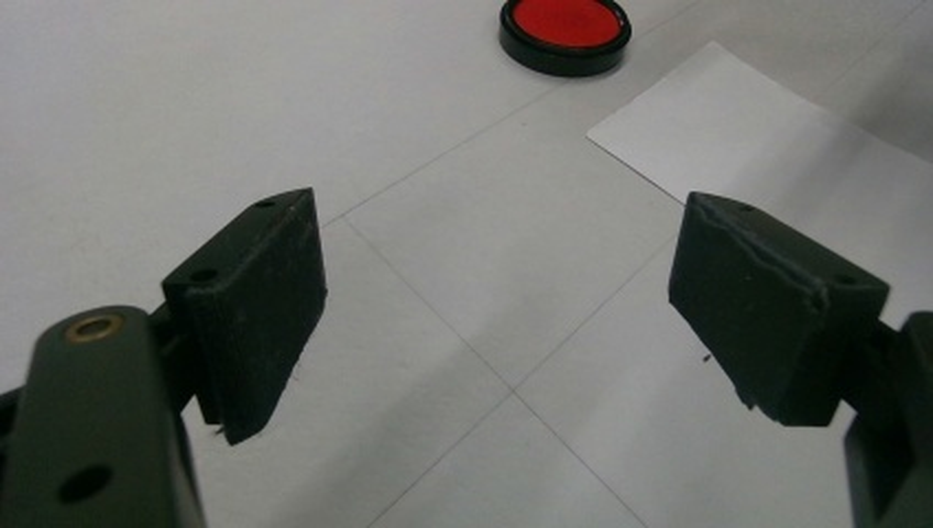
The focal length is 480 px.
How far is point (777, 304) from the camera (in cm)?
6.4
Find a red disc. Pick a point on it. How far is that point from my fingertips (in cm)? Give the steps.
Where the fingertips would meet: at (487, 243), depth: about 10.8 cm
Red disc: at (568, 23), depth: about 24.7 cm
Ahead = object depth - fingertip depth = 24.7 - 10.8 = 13.9 cm
Right of the fingertips: about 4.8 cm
Down from the fingertips: about -12.1 cm
Total distance = sqrt(ahead^2 + right^2 + down^2) = sqrt(13.9^2 + 4.8^2 + (-12.1)^2) = 19.0 cm
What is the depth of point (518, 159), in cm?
20.6
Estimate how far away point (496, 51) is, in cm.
25.0
